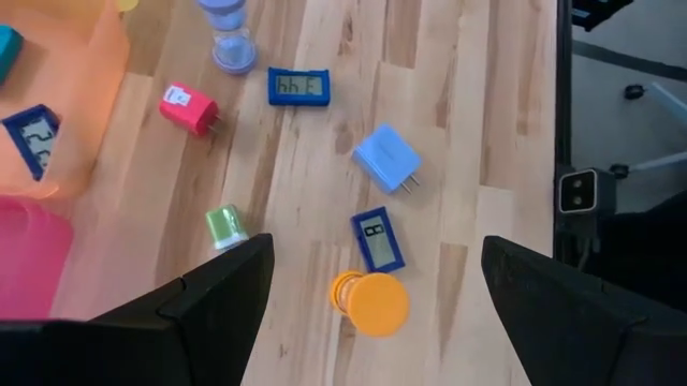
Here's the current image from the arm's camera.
- State whether the fingertips appear to the right or left of the orange tray at (x=70, y=65) in the image.
[A] right
[B] left
- A
- Is the dark blue clock at (x=296, y=87) within a 20 inches straight-line reach from the fingertips of the gripper?
[A] No
[B] Yes
- B
- Is it true that advancing the gripper 18 inches would make its fingertips overshoot the orange tray at (x=70, y=65)?
[A] No
[B] Yes
- B
